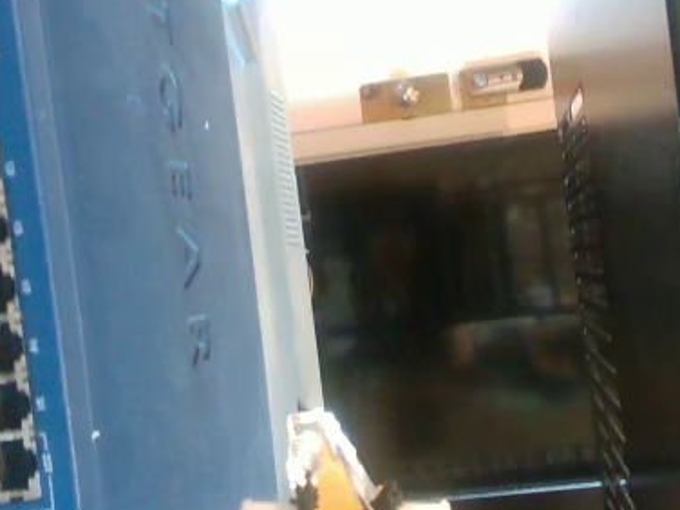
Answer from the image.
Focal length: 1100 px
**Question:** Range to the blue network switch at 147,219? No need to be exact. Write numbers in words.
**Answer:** thirty-four centimetres

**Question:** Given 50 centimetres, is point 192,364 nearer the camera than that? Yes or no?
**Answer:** yes

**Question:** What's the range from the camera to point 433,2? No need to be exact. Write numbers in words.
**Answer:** seventy-nine centimetres

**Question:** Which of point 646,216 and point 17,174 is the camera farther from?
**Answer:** point 646,216

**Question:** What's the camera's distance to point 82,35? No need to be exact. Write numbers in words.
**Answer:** thirty-one centimetres

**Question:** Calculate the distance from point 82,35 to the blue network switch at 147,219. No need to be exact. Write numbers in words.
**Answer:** six centimetres

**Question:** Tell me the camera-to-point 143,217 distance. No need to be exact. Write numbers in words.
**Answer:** thirty-four centimetres

